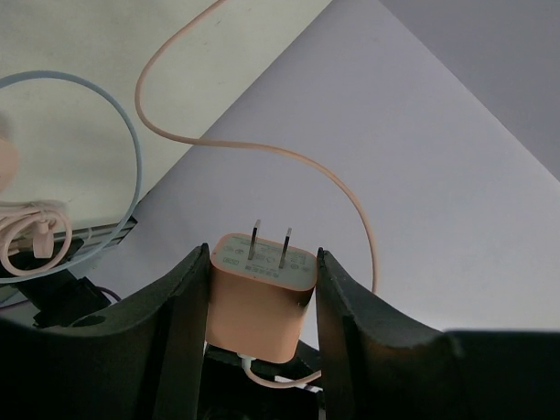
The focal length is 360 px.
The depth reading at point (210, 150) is 78.4 centimetres.
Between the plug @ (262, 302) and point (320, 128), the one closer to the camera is the plug @ (262, 302).
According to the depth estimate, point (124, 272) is 81.2 centimetres from the camera.
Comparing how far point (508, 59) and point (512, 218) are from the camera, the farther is point (512, 218).
